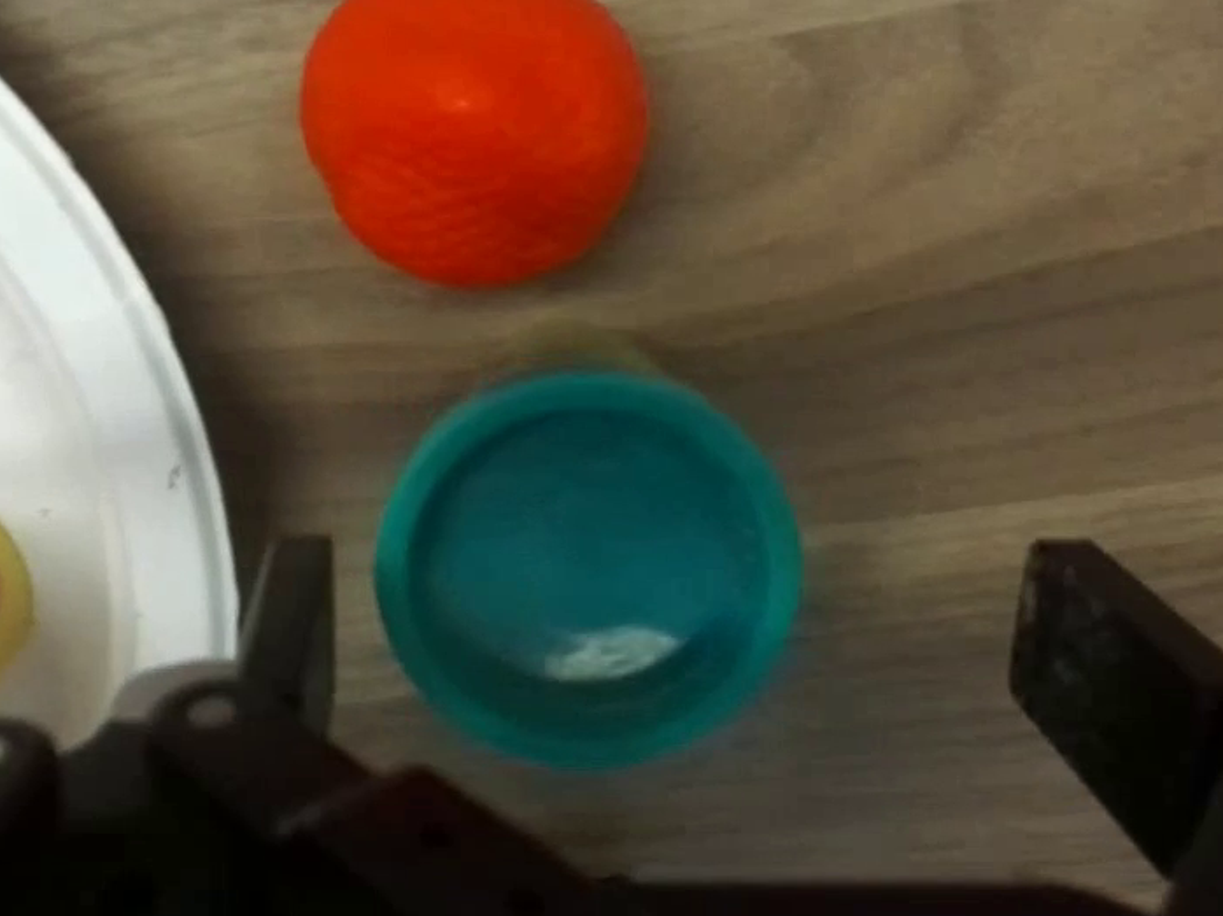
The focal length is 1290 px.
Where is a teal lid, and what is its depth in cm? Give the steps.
Location: (593, 568)
Edges: (375, 570), (801, 570)
Span in pixels = 801 − 375 = 426 px
True span ≈ 5.2 cm
Distance from the camera = focal length × true span ÷ span in pixels = 1290 × 5.2 ÷ 426 = 15.7 cm
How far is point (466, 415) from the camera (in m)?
0.15
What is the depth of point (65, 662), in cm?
21.7
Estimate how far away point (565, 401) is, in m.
0.15
